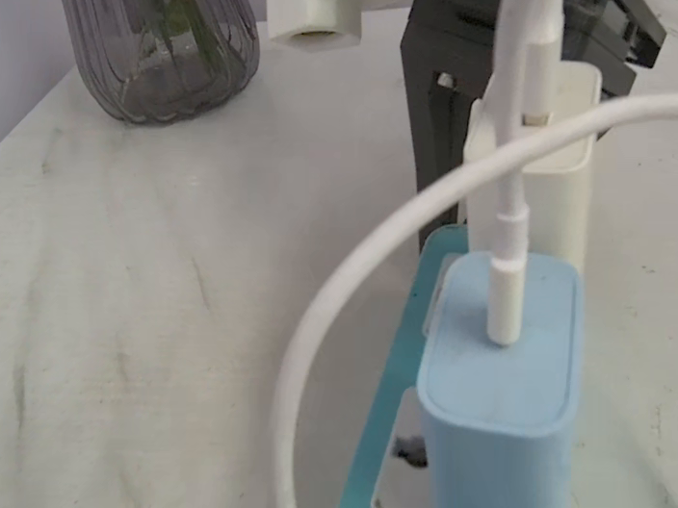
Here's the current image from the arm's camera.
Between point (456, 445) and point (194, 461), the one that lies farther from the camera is point (194, 461).
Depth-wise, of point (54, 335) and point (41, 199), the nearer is point (54, 335).
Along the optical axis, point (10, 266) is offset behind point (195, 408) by 7.6 cm.
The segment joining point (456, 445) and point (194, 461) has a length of 11.5 cm.
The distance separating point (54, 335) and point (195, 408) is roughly 7.6 cm.
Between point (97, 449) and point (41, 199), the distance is 16.3 cm.
